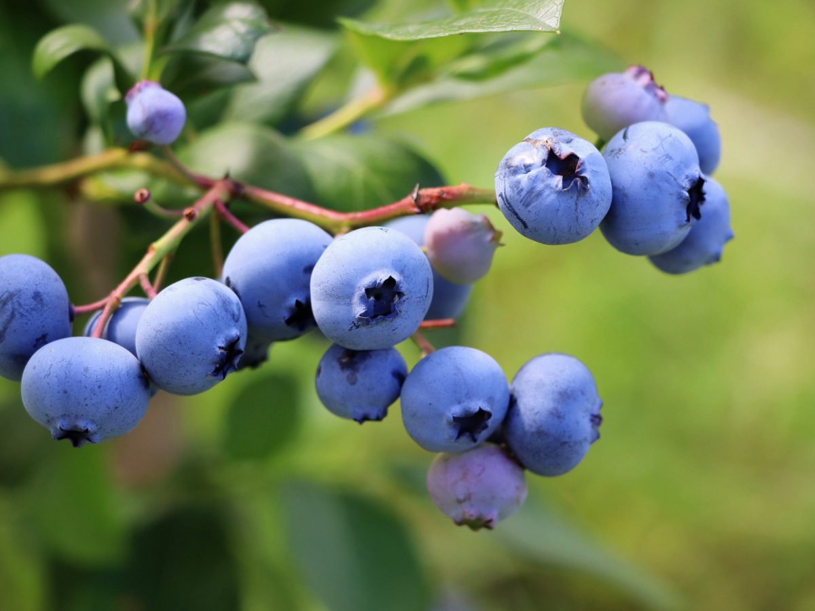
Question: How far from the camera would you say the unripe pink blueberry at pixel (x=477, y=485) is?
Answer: 14.7 cm or so.

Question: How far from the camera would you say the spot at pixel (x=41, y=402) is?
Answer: 13.6 cm or so.

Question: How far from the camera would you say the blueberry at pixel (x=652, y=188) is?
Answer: 14.0 cm or so.

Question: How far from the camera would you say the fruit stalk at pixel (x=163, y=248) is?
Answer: 14.7 cm or so.

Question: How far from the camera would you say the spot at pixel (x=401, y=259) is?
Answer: 13.7 cm or so.

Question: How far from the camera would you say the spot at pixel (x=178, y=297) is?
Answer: 13.7 cm or so.

